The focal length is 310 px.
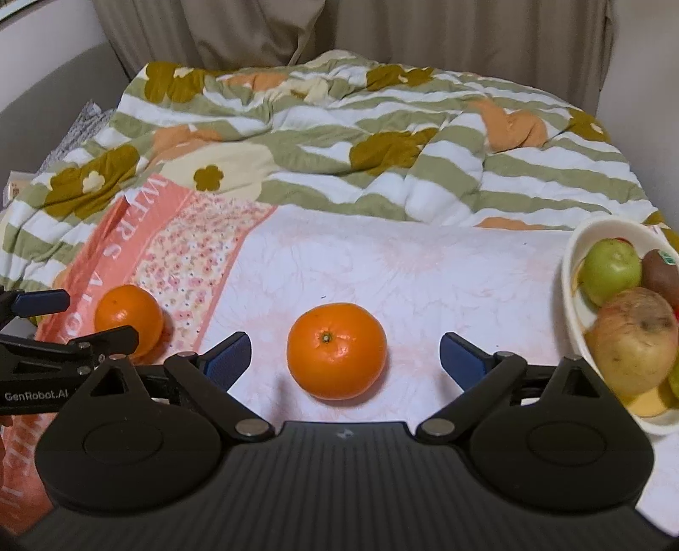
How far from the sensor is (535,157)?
2.054ft

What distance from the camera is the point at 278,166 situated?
2.055 ft

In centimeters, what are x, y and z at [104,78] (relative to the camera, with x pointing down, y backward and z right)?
(-83.3, -95.1, -109.2)

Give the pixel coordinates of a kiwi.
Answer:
(662,276)

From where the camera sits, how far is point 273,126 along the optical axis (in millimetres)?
763

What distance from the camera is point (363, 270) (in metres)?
0.243

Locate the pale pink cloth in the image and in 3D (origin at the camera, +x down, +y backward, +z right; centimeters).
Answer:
(403, 263), at (0.2, -24.4, 4.7)

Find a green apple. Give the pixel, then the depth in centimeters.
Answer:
(611,271), 16.6 centimeters

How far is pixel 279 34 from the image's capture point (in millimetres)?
977

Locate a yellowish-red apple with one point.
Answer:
(634, 339)

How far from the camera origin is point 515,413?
0.056m

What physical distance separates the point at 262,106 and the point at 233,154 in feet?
0.773

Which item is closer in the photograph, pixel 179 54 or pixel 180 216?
pixel 180 216

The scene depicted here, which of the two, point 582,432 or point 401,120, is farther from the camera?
point 401,120

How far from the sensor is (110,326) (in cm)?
18.2

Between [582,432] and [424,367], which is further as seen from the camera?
[424,367]

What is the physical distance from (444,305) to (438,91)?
32.91 inches

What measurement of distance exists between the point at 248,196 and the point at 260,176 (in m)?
0.055

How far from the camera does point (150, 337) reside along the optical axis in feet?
0.648

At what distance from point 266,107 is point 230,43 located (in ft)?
1.820

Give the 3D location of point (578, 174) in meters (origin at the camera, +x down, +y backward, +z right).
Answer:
(-0.201, -0.569, 0.548)
